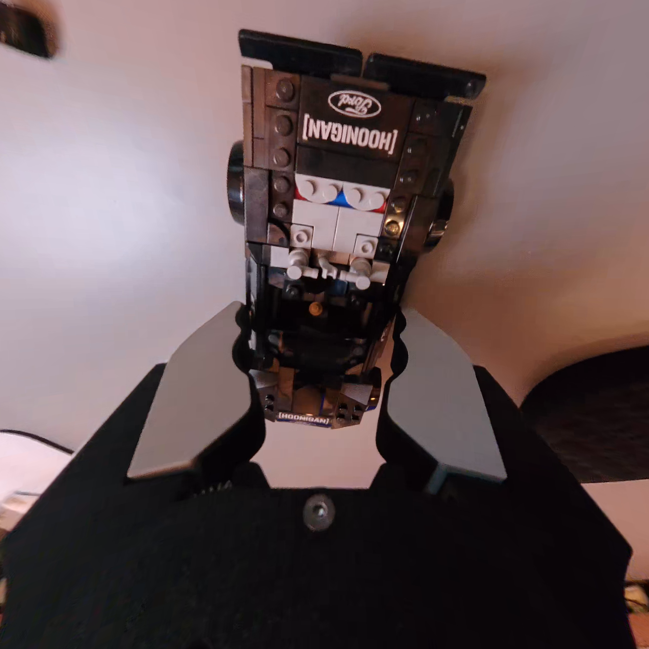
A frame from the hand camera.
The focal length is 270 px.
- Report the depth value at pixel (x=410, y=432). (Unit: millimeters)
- approximately 68 mm
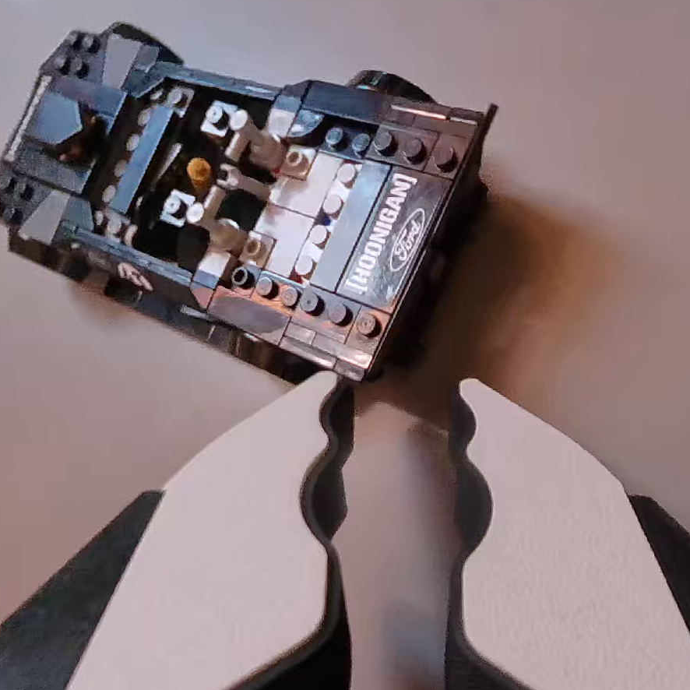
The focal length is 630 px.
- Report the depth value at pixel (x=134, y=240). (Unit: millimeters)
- approximately 184 mm
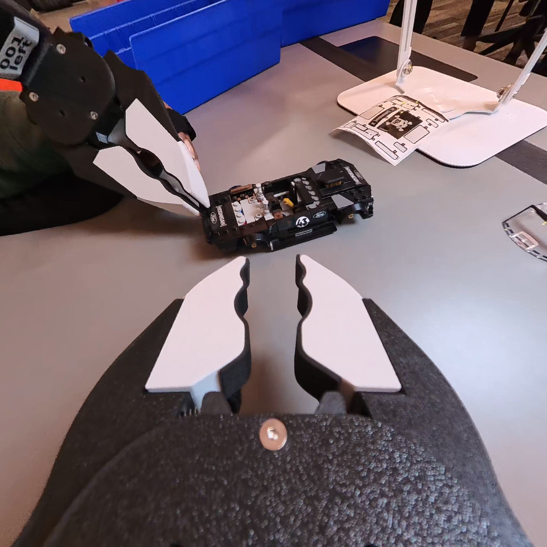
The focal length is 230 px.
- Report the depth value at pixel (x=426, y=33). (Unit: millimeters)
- approximately 2106 mm
